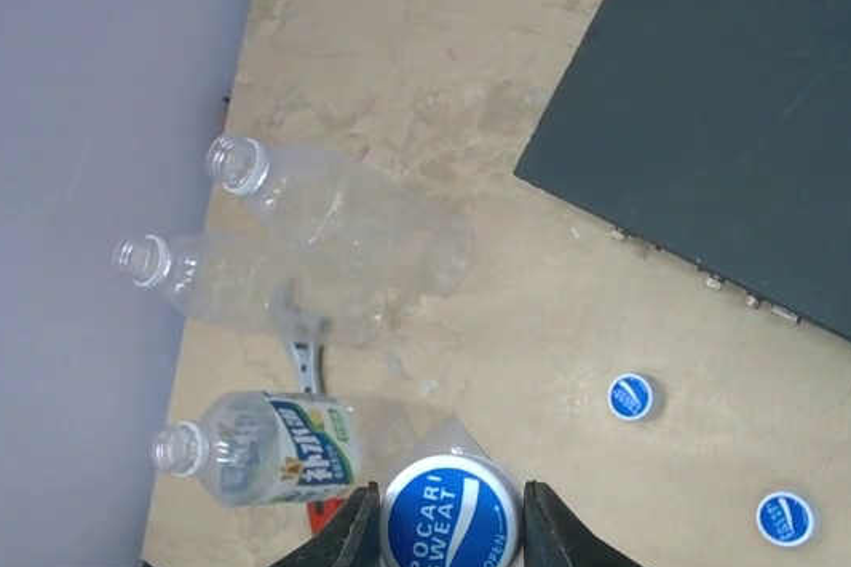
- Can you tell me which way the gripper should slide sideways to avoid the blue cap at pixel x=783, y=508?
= left
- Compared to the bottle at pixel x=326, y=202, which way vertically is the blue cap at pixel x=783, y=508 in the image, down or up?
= down
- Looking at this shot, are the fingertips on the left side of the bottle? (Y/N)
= N.
